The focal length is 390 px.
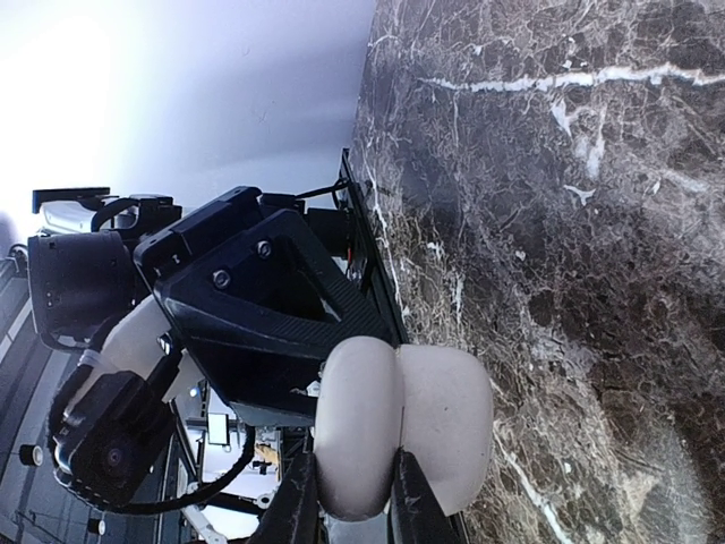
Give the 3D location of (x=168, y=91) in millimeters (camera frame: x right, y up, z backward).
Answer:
(-302, 299, -542)

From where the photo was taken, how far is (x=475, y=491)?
96 mm

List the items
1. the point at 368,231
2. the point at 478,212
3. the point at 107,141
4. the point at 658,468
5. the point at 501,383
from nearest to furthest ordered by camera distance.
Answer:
the point at 658,468
the point at 501,383
the point at 478,212
the point at 368,231
the point at 107,141

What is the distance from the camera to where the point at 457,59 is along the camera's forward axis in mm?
232

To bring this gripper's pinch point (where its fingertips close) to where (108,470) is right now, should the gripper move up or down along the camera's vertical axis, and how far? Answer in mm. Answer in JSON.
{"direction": "down", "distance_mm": 21}

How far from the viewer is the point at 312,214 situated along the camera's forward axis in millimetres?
490

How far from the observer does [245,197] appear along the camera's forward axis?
16.5 centimetres

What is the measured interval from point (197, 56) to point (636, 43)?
603 mm

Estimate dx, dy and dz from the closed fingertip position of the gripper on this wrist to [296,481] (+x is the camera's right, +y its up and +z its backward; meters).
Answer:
(-0.013, 0.006, 0.017)

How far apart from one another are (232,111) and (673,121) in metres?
0.614

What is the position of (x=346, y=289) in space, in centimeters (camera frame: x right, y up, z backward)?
(-0.2, -0.6, -13.2)

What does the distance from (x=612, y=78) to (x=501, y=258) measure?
0.335ft

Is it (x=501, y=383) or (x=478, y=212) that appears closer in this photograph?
(x=501, y=383)

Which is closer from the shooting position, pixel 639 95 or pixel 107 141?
pixel 639 95

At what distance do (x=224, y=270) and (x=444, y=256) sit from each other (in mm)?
155

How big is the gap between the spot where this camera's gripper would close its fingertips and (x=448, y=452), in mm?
26

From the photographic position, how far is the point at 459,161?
233mm

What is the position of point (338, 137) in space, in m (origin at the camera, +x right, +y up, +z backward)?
(-0.023, 0.226, -0.622)

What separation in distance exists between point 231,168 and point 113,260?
490 millimetres

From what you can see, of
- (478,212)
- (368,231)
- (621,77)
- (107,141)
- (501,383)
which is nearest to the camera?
(621,77)

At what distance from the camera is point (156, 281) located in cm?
14.0

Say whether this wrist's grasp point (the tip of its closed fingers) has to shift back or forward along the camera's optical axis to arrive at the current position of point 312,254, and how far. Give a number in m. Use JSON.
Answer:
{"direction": "forward", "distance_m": 0.051}

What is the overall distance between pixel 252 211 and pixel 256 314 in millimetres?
61

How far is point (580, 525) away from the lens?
0.107 meters

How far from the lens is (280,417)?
0.481ft

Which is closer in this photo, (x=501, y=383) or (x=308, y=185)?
(x=501, y=383)

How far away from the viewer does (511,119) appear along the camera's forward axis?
0.174m
